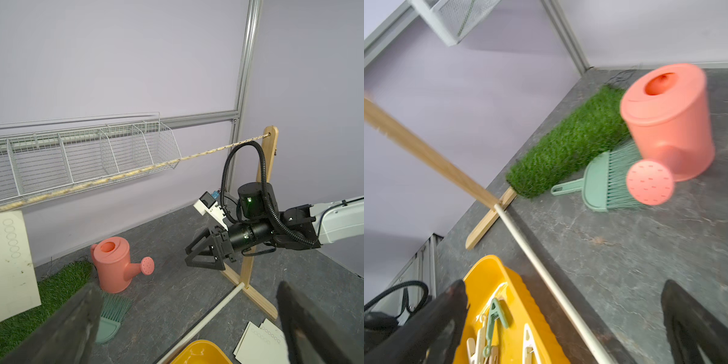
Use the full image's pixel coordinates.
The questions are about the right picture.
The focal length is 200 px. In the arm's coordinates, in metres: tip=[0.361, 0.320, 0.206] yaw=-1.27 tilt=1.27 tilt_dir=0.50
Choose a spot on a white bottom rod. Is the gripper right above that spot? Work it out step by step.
White bottom rod: at (549, 282)
Spot straight below the gripper: (665, 342)
Error right in the picture ≈ -0.136 m
Error up in the picture ≈ 0.071 m
Picture right, in the arm's axes = (cos(yaw), sin(yaw)) = (cos(-1.27), sin(-1.27)) = (0.296, -0.955)
Picture up, in the arm's axes = (-sin(yaw), cos(yaw)) = (0.955, 0.296)
Move = error right × picture right + error up × picture up = -0.136 × (0.296, -0.955) + 0.071 × (0.955, 0.296) = (0.028, 0.151) m
New position = tip + move = (0.361, 0.320) + (0.028, 0.151) = (0.389, 0.471) m
Length of the move = √(0.028² + 0.151²) = 0.154 m
Lined up (within 0.02 m)? 0.154 ≥ 0.02, so no
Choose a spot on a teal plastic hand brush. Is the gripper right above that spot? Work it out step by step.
Teal plastic hand brush: at (597, 183)
Spot straight below the gripper: (665, 342)
Error right in the picture ≈ -0.045 m
Error up in the picture ≈ 0.218 m
Picture right, in the arm's axes = (cos(yaw), sin(yaw)) = (cos(-1.27), sin(-1.27)) = (0.296, -0.955)
Picture up, in the arm's axes = (-sin(yaw), cos(yaw)) = (0.955, 0.296)
Move = error right × picture right + error up × picture up = -0.045 × (0.296, -0.955) + 0.218 × (0.955, 0.296) = (0.195, 0.108) m
New position = tip + move = (0.361, 0.320) + (0.195, 0.108) = (0.556, 0.428) m
Length of the move = √(0.195² + 0.108²) = 0.223 m
Lined up (within 0.02 m)? 0.223 ≥ 0.02, so no
